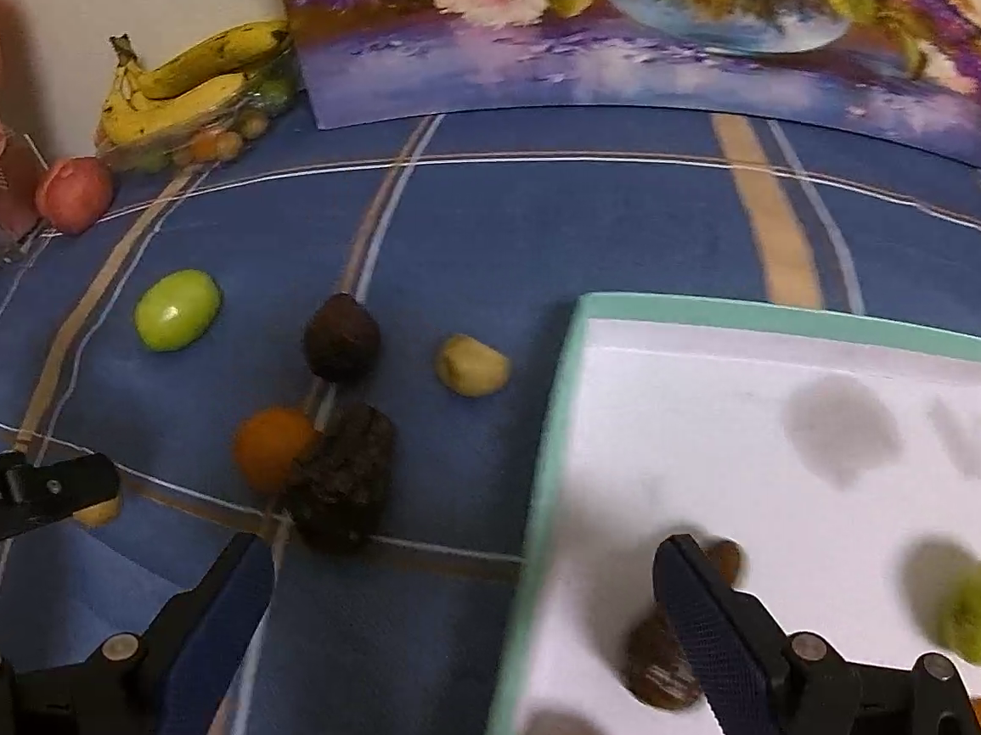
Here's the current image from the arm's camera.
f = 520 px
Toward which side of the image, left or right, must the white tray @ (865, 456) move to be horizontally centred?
left

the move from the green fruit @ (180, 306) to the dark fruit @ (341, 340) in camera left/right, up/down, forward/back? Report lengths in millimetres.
99 right, 25 down, 37 back

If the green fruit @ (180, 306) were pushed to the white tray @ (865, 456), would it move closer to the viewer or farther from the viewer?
closer

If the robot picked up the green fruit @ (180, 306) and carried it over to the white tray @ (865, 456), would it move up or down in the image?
down

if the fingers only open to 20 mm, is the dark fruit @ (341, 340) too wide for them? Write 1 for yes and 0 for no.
1

